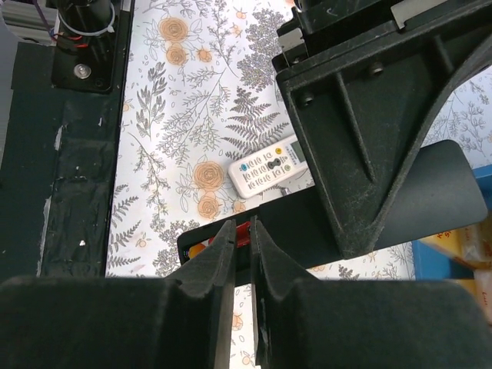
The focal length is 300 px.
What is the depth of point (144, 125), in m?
0.386
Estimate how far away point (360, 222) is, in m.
0.131
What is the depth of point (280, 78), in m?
0.125
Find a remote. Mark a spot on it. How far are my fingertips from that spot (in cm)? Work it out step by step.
Where the fingertips would meet: pixel (243, 226), depth ≈ 14.9 cm
Remote: pixel (280, 161), depth ≈ 39.6 cm
Ahead = object depth − fingertip depth = 39.6 − 14.9 = 24.7 cm
Right of the fingertips ≈ 4.7 cm
Down from the fingertips ≈ -5.4 cm
Total distance = √(ahead² + right² + down²) = √(24.7² + 4.7² + (-5.4)²) = 25.7 cm
